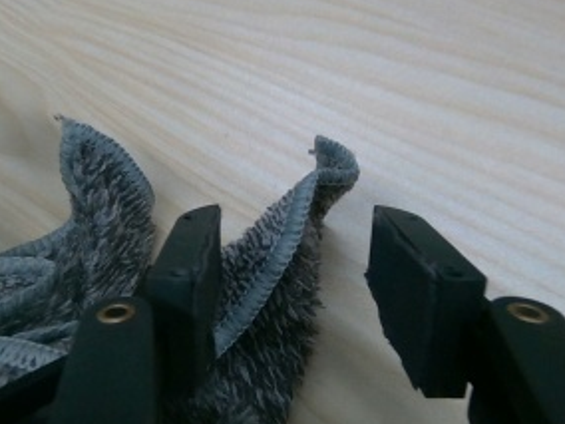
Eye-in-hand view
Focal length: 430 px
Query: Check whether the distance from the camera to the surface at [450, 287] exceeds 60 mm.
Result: yes
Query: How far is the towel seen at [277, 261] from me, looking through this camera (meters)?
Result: around 0.087 m
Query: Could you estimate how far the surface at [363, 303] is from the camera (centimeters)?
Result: around 13.9 cm
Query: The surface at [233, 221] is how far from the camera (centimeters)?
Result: around 15.6 cm
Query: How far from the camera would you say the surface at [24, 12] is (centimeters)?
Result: around 22.1 cm
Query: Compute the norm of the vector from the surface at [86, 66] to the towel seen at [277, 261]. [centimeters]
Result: around 16.4 cm
